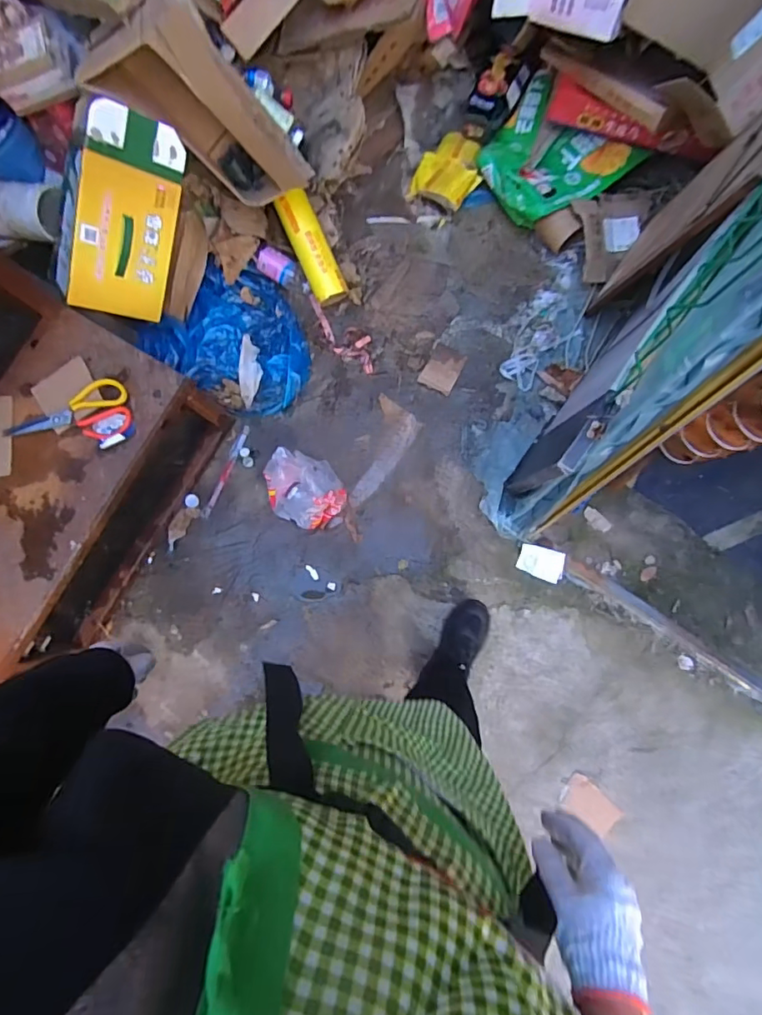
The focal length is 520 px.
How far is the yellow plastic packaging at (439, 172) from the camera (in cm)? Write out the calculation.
Edges: (468, 138), (433, 202)
Actual span ≈ 19.1 cm
Span in the image = √((468 - 433)² + (202 - 138)²) = 73 px
Distance = focal length · actual span / span in the image = 520 · 19.1 / 73 = 136.1 cm
